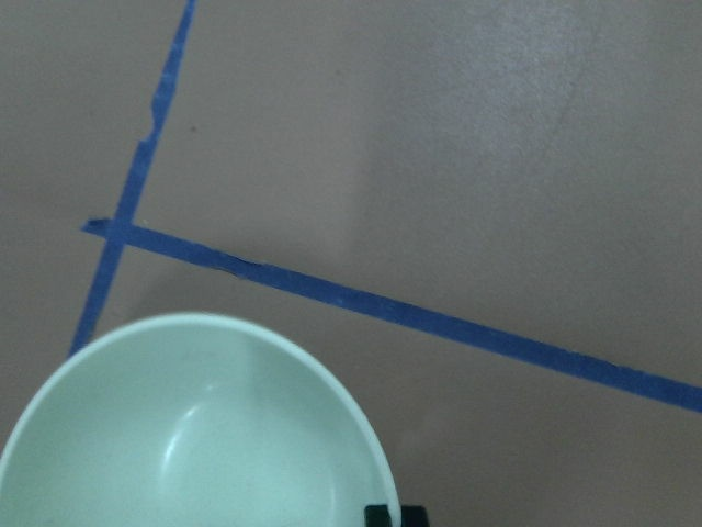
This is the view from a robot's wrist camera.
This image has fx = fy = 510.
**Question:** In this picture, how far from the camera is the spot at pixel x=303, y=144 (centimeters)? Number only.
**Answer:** 23.4

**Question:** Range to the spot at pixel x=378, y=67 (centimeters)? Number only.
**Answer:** 23.5

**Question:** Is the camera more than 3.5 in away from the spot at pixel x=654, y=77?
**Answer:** yes

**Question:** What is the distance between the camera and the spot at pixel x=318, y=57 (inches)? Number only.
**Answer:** 9.4

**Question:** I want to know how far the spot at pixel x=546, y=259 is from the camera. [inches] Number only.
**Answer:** 8.5

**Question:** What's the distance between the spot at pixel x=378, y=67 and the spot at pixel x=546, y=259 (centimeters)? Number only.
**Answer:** 11.5

